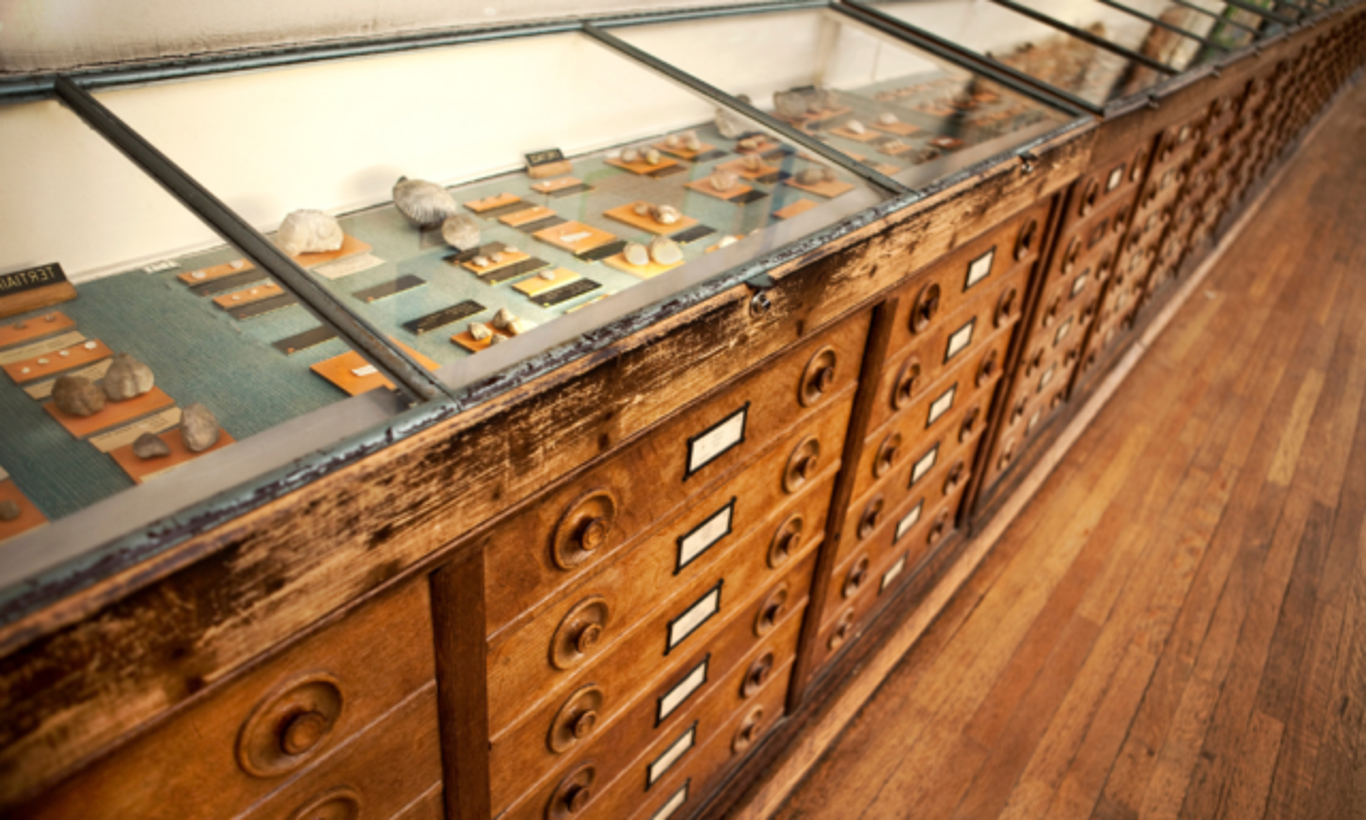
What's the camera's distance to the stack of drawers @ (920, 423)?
roughly 162.5 centimeters
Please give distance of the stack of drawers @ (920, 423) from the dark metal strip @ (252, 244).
roughly 108.8 centimeters
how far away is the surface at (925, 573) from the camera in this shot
roughly 203.0 centimeters
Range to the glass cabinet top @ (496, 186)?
roughly 113.7 centimeters
